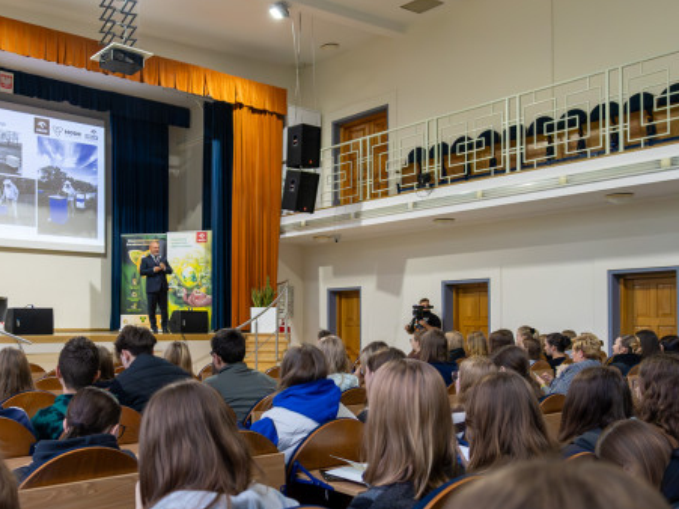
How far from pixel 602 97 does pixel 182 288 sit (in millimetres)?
6338

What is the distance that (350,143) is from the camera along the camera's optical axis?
1279 centimetres

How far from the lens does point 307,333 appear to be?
13.8 metres

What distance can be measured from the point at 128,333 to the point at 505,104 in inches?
283

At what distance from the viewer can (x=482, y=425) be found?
2407 millimetres

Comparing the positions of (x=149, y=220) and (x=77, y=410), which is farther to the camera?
(x=149, y=220)

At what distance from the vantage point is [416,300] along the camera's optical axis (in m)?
12.0

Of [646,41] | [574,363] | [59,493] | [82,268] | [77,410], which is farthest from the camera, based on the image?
[82,268]

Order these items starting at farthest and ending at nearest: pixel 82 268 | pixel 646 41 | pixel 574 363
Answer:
pixel 82 268 → pixel 646 41 → pixel 574 363

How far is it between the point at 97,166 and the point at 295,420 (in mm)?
9870

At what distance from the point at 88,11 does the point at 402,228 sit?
5.57 meters

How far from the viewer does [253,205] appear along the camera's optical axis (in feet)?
41.6

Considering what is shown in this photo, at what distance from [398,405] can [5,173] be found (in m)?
10.3

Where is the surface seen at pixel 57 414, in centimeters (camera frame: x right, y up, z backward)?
(-112, -63, -291)

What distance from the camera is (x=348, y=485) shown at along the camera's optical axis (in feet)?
8.52

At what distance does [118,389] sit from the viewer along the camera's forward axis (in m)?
3.75

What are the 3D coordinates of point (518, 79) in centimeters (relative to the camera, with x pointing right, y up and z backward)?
(240, 237, -1122)

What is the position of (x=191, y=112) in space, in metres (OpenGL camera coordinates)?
(-2.62, 2.47, -13.54)

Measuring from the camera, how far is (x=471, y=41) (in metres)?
11.8

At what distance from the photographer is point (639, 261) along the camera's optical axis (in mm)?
9706

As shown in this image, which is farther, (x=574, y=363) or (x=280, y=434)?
(x=574, y=363)

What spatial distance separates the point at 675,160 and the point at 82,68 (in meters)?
7.55

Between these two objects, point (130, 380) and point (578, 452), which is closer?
point (578, 452)
